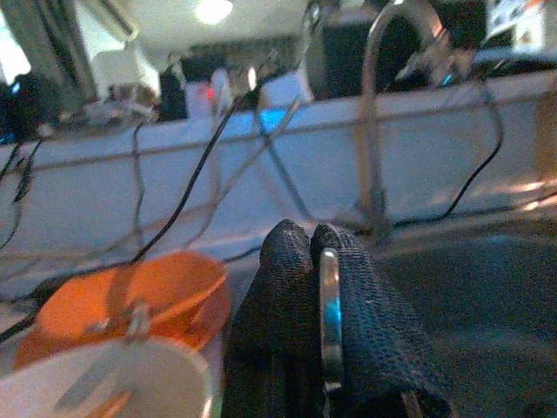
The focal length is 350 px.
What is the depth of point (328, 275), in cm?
6.7
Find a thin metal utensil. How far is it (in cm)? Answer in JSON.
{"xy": [329, 323], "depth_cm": 6.0}
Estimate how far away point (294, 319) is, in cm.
6.2
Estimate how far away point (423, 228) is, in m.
0.601
